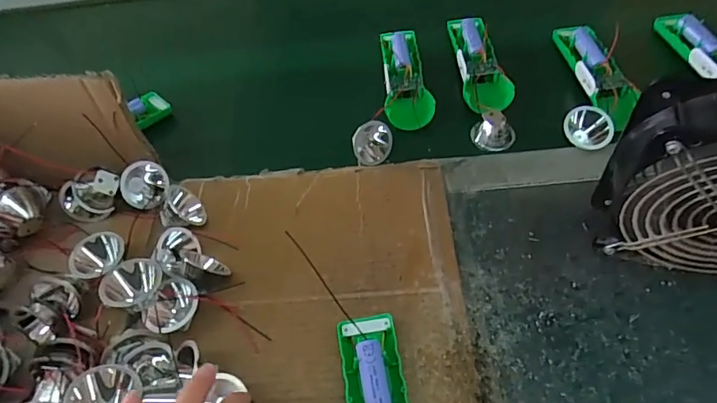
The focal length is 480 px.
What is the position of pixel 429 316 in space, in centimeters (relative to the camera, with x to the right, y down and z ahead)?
(5.5, 8.9, 37.4)

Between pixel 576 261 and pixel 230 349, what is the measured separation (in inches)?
11.00

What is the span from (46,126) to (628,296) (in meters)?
0.47

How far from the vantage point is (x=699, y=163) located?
0.28 metres

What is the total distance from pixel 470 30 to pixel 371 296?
30.8 cm

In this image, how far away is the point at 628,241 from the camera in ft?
1.19

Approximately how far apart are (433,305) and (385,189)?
117mm

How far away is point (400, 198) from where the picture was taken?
0.43 meters

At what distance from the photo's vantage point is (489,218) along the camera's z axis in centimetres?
42.0

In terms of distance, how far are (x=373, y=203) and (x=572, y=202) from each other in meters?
0.17

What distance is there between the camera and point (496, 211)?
16.67 inches

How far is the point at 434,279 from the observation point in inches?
15.30

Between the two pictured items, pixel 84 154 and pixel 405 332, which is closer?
pixel 405 332

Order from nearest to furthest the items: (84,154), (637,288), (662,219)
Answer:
(662,219), (637,288), (84,154)

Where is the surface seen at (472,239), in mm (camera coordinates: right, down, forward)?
(97, 32, 411)

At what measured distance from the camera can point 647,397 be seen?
0.33m

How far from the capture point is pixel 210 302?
0.39 meters

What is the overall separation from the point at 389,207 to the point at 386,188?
2.0cm

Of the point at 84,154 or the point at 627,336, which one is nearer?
the point at 627,336

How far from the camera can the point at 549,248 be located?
0.40 metres

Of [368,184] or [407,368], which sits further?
[368,184]

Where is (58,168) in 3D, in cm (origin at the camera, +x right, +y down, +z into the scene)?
(-25.3, -2.8, 40.9)

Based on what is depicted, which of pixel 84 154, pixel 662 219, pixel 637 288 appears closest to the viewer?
pixel 662 219
